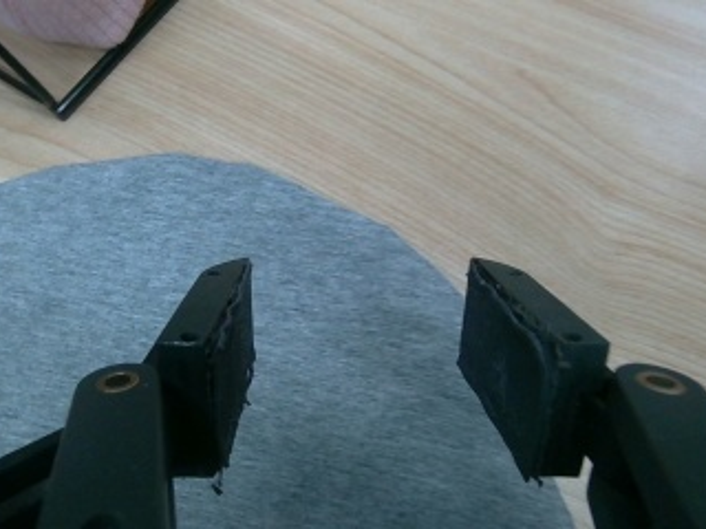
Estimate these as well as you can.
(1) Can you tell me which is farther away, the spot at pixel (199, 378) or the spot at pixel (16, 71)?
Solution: spot at pixel (16, 71)
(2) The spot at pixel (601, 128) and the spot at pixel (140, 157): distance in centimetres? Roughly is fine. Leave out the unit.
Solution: 16
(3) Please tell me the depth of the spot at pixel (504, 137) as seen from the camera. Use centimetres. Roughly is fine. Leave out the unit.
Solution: 17
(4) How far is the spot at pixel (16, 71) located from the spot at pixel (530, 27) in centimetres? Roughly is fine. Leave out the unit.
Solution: 19
